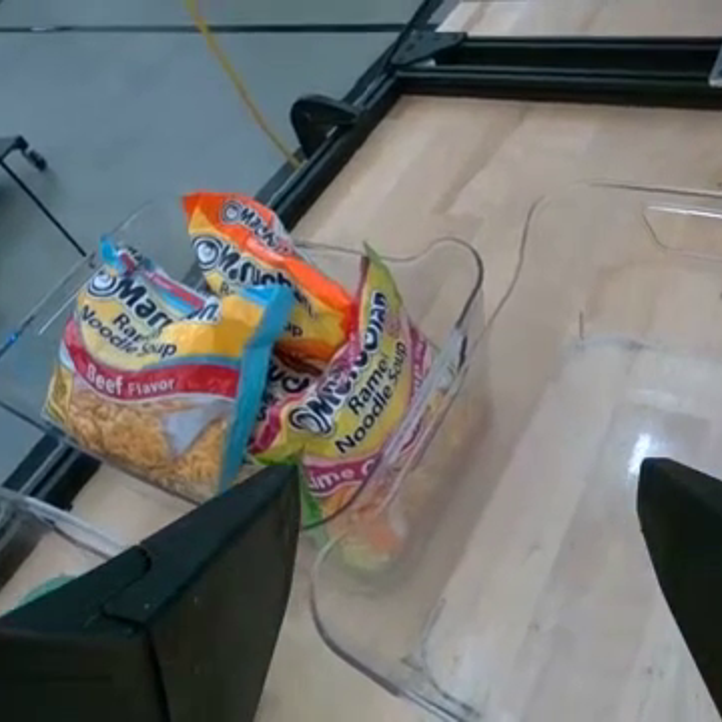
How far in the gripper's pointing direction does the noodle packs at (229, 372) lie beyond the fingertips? 8.3 inches
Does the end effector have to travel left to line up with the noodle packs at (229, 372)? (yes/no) yes
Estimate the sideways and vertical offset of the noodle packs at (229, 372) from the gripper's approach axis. left 3.9 inches, down 2.3 inches
